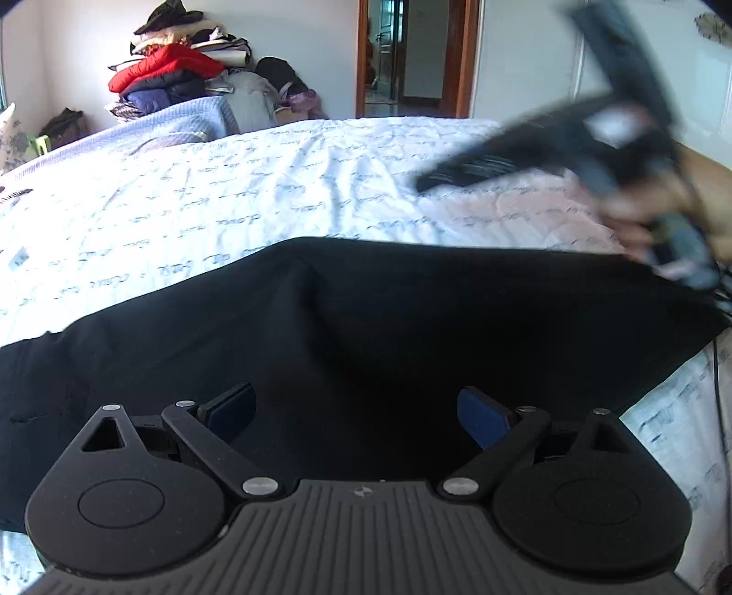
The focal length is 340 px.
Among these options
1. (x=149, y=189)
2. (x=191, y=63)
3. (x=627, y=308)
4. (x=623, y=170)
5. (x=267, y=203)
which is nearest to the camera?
(x=623, y=170)

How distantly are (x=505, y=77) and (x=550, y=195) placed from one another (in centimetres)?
109.9

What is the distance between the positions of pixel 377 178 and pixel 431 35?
12.652 feet

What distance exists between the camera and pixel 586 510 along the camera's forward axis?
4.4cm

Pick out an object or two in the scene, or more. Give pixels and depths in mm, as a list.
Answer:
- pale bed sheet (228, 202): 349 mm

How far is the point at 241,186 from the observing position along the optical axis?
380mm

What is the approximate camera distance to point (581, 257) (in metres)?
0.271

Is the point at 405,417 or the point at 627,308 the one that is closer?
the point at 405,417

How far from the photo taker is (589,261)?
26.7 cm

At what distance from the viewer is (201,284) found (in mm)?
228

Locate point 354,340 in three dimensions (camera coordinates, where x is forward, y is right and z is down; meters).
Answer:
(0.198, -0.004, 0.021)

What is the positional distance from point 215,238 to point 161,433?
0.250m

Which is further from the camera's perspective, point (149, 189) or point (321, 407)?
point (149, 189)

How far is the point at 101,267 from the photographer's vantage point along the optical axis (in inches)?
10.36

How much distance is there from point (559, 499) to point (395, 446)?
106 mm

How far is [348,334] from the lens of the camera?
201 millimetres

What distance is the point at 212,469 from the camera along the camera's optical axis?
0.063m

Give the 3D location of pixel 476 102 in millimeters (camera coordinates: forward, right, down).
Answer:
(1354, 545, -963)
